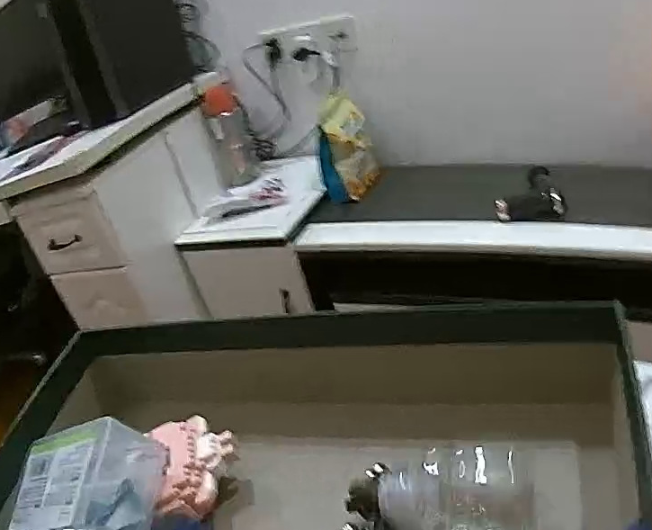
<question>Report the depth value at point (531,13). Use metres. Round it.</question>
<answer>1.02</answer>
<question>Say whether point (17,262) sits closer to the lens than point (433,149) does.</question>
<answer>No</answer>
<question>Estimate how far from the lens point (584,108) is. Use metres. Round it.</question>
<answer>1.08</answer>
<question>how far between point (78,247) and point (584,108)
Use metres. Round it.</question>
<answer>1.12</answer>
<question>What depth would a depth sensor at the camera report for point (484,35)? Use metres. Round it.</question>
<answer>1.09</answer>
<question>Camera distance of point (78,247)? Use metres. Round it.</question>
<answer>1.13</answer>
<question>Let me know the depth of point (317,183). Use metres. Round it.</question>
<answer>1.26</answer>
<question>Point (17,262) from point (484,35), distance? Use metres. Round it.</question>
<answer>1.65</answer>
